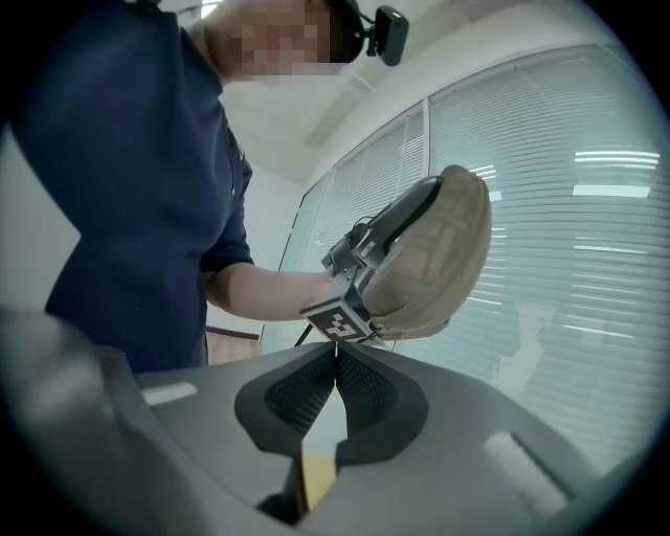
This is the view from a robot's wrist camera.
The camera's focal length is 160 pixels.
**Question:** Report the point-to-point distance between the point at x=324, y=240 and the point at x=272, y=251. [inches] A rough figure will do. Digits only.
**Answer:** 59

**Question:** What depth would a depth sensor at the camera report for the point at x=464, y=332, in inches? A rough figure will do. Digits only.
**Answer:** 12

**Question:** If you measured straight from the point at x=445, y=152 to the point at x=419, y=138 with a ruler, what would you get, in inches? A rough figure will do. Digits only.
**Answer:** 7

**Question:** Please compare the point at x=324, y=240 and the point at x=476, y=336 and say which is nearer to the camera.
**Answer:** point at x=476, y=336

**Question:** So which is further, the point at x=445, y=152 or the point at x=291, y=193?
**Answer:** point at x=291, y=193

